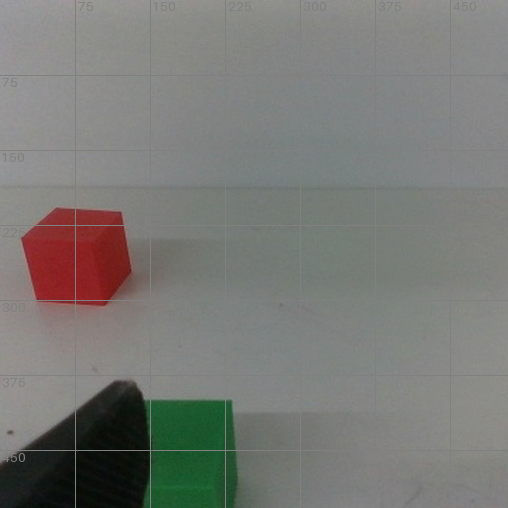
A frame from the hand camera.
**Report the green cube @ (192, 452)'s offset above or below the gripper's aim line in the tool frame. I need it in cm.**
down: 9.8 centimeters

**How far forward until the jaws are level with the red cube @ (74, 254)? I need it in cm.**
about 31.2 centimeters

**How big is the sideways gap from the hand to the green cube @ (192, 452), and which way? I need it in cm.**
left: 5.5 centimeters

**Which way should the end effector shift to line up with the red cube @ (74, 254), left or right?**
left

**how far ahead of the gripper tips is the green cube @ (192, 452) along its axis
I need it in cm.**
about 11.9 centimeters

